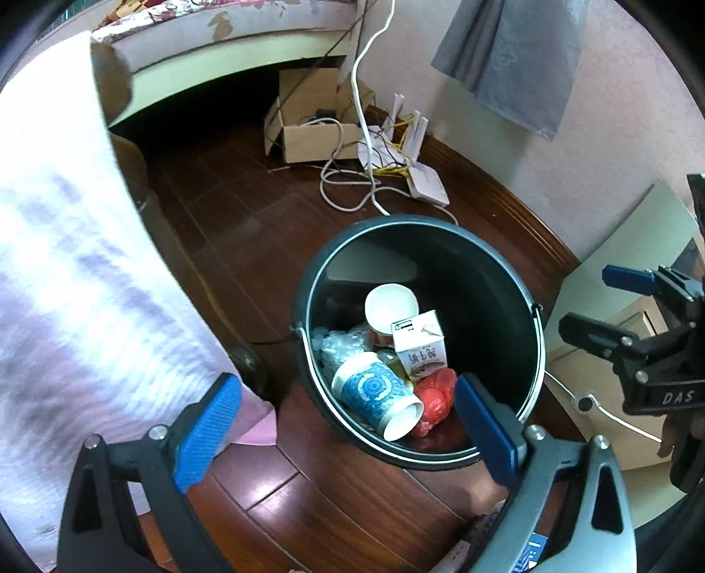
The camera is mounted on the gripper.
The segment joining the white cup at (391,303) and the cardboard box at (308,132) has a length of 20.0 inches.
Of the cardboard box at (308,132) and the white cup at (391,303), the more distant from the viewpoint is the cardboard box.
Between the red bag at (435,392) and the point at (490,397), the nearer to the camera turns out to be the point at (490,397).
